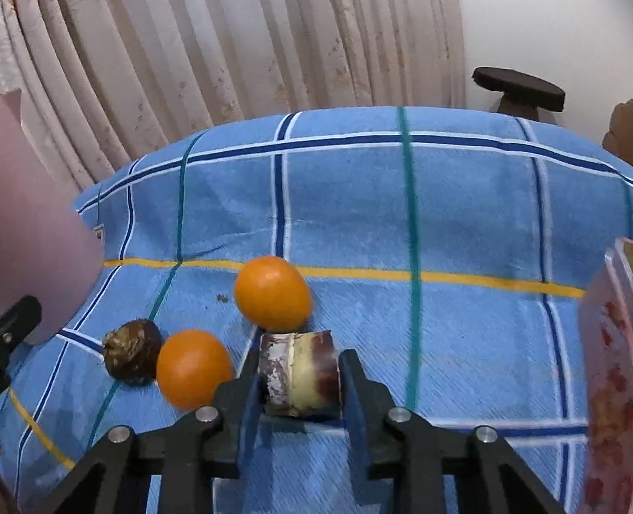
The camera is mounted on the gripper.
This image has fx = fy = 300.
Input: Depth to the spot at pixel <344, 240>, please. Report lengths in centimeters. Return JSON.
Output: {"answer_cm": 16.6}
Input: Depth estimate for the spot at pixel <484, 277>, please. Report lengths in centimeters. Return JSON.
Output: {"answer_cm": 14.1}
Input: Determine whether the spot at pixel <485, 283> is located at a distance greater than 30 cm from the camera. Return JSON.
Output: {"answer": false}
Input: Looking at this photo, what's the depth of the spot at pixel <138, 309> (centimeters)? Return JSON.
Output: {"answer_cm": 17.2}
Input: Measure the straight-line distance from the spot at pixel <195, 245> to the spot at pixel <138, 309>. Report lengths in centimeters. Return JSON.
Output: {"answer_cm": 6.0}
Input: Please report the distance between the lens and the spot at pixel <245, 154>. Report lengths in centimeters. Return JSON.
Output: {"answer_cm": 18.4}
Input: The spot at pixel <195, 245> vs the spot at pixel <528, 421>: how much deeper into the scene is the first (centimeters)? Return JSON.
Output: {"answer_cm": 10.4}
